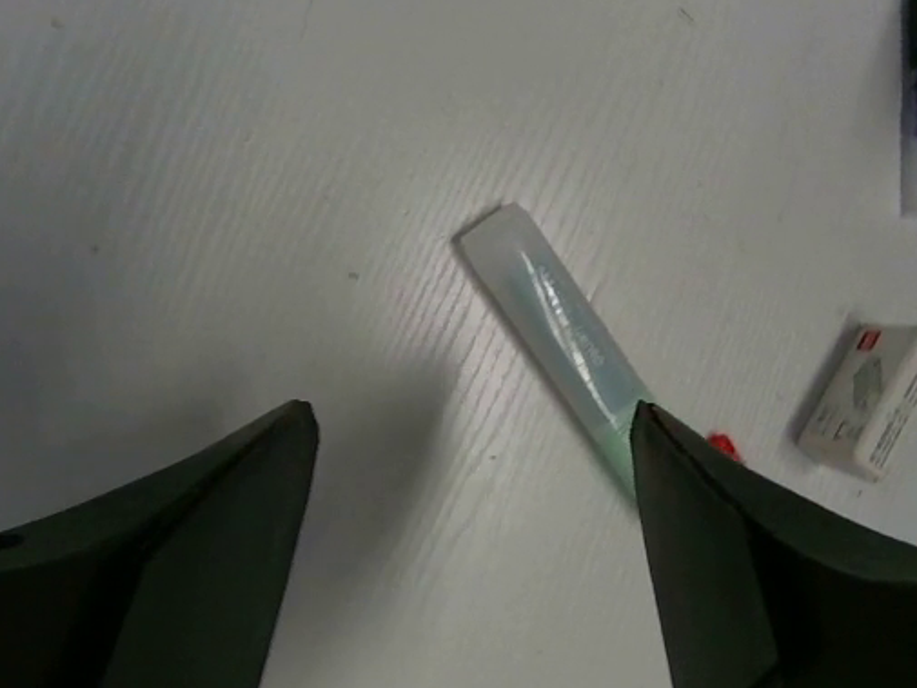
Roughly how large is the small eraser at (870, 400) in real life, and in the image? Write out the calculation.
Real size ≈ 5.6 cm
Edge pixels: (837, 467), (908, 326)
Size in pixels = √((908 − 837)² + (467 − 326)²) = 158 px
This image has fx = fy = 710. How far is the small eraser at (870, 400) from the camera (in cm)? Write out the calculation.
Distance = focal length × real size / size in pixels = 710 × 5.6 / 158 = 25.2 cm
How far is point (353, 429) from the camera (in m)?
0.21
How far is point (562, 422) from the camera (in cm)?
23.5
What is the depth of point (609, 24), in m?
0.23
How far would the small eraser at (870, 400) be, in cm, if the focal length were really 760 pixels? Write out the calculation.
Distance = focal length × real size / size in pixels = 760 × 5.6 / 158 = 26.9 cm
